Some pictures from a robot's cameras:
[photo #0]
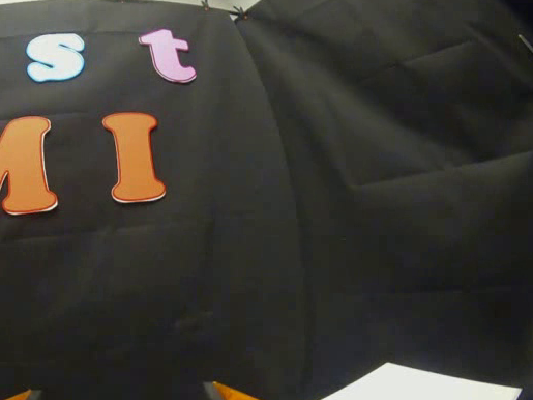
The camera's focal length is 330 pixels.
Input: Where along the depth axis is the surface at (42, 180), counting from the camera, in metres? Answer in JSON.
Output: {"estimate_m": 0.798}
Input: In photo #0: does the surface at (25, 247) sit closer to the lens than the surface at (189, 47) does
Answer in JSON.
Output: {"estimate": true}
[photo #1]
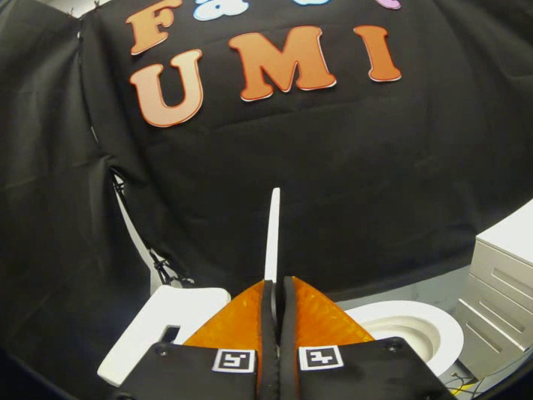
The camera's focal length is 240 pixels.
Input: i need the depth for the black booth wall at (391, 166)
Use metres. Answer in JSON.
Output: {"estimate_m": 0.975}
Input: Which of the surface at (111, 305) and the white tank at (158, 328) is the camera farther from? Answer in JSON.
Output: {"estimate": "surface at (111, 305)"}
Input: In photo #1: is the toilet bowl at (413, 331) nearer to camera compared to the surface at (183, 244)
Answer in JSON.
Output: {"estimate": true}
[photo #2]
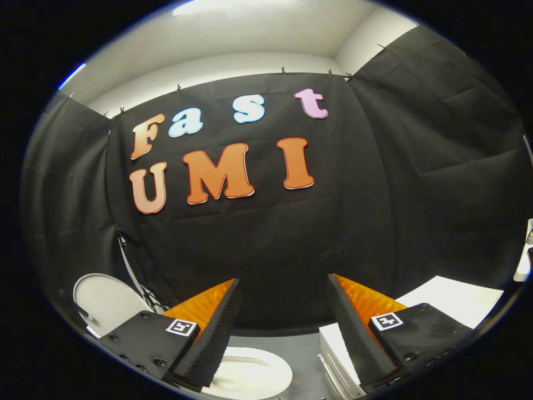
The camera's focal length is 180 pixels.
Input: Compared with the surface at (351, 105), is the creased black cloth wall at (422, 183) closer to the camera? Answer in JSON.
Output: {"estimate": true}
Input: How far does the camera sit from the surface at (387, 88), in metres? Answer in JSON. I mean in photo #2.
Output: {"estimate_m": 0.689}
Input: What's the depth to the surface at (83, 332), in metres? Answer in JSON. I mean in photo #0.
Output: {"estimate_m": 0.806}
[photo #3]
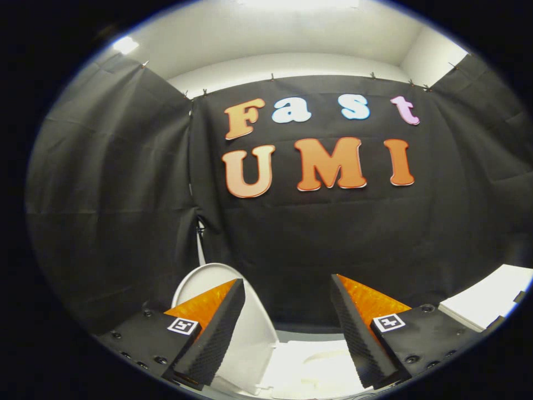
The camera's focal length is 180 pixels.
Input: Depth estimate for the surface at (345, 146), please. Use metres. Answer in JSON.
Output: {"estimate_m": 0.919}
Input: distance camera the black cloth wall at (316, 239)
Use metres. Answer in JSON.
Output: {"estimate_m": 0.979}
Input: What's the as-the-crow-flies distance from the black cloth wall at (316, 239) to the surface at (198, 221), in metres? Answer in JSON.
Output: {"estimate_m": 0.831}
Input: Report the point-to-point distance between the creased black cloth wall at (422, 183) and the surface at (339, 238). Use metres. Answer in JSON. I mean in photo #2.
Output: {"estimate_m": 0.603}
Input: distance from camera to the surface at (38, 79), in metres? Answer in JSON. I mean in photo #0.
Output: {"estimate_m": 0.836}
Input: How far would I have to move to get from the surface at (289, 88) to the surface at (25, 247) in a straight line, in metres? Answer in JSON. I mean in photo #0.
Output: {"estimate_m": 1.092}
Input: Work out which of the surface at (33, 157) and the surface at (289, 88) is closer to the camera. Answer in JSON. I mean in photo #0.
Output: {"estimate": "surface at (33, 157)"}
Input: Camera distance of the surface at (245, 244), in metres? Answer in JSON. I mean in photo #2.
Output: {"estimate_m": 0.979}
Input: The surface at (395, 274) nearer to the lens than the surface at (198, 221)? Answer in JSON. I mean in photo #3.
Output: {"estimate": true}
